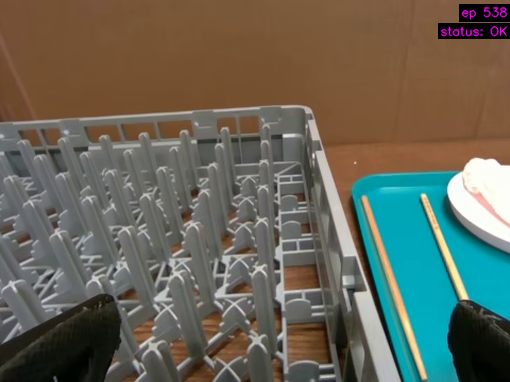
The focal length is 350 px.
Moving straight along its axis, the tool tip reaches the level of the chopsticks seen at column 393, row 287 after 177 mm.
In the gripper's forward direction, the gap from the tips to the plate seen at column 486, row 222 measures 239 mm.
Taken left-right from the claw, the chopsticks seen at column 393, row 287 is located 100 mm right.
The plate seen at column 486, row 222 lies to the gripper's right.
